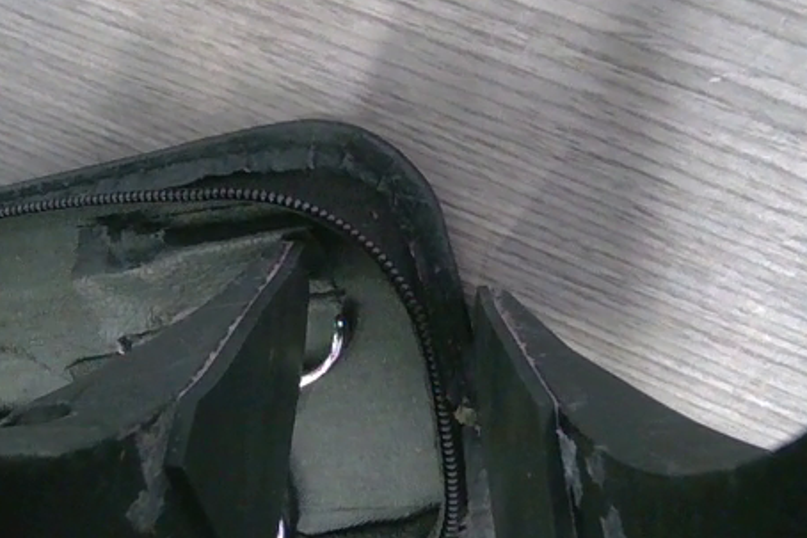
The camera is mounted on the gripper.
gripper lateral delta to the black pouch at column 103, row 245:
left: 2.5in
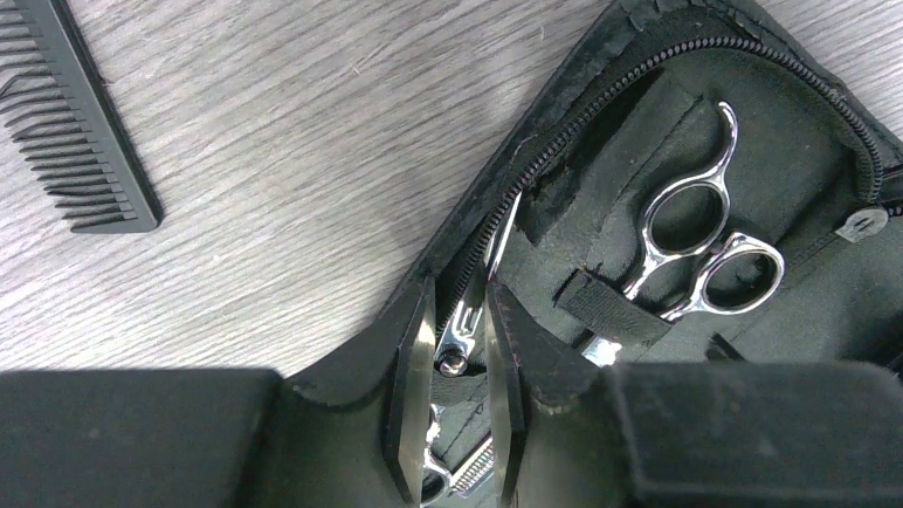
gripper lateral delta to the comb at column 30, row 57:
left: 3.7in
